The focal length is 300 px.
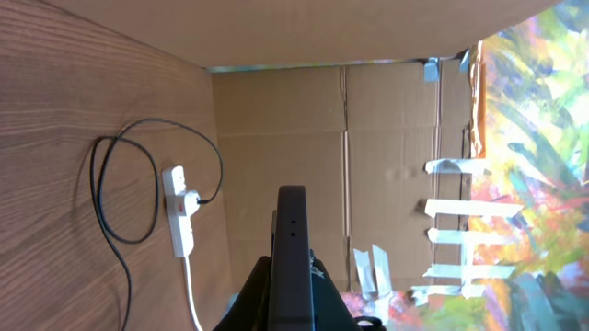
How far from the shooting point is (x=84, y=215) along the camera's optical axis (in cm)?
41.7

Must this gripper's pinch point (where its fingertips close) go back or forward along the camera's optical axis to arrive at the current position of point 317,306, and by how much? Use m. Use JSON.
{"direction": "back", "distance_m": 0.031}

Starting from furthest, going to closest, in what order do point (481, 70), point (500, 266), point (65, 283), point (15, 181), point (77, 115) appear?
point (500, 266) > point (481, 70) > point (77, 115) > point (65, 283) > point (15, 181)

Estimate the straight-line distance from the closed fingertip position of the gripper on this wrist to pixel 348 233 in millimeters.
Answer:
1013

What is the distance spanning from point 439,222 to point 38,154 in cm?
109.3

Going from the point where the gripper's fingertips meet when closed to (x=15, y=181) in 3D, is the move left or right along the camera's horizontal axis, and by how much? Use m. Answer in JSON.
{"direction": "left", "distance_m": 0.303}

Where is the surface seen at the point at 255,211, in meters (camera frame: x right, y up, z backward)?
(-0.143, -0.161, -1.075)

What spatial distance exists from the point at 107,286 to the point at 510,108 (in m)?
1.20

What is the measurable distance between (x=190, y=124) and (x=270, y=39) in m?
0.32

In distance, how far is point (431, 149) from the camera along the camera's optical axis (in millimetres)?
1012

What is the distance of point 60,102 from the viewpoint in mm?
385

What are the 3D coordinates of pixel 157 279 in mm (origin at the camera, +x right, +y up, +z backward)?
(-279, -231, -603)

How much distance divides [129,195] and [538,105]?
48.26 inches

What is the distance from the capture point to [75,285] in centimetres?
39.5

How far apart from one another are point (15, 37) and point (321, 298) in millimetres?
447

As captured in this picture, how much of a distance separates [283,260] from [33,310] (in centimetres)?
41.3

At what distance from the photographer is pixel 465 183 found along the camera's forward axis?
102.6cm

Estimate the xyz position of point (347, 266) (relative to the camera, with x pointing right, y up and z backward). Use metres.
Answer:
(0.190, -0.365, -1.089)

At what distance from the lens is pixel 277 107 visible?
100.7 centimetres

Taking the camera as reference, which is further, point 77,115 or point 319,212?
point 319,212

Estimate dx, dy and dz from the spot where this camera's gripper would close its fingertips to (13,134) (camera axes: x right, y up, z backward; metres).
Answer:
(-0.307, 0.068, -0.228)

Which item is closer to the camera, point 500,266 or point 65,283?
point 65,283

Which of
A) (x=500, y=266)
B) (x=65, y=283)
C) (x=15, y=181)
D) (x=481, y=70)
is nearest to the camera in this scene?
(x=15, y=181)

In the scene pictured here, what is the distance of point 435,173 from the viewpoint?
3.358 ft

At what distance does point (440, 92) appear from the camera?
986 millimetres

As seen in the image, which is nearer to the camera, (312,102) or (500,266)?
(312,102)

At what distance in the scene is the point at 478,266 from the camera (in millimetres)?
1071
